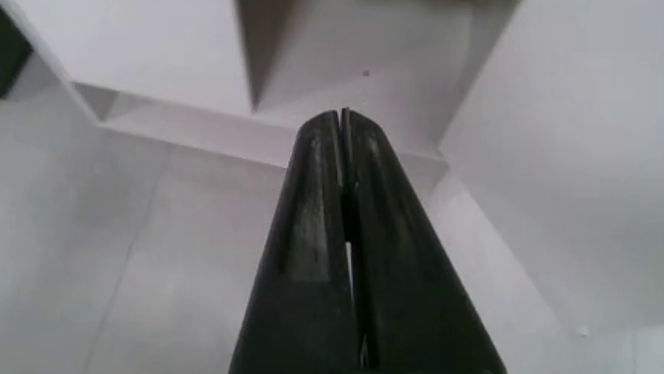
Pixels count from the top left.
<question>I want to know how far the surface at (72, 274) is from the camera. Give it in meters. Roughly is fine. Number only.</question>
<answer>0.77</answer>
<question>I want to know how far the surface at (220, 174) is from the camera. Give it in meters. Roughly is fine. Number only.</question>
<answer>0.82</answer>
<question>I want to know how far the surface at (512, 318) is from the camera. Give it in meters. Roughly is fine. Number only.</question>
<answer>0.74</answer>
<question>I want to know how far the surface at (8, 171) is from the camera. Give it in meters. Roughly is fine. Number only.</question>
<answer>0.82</answer>
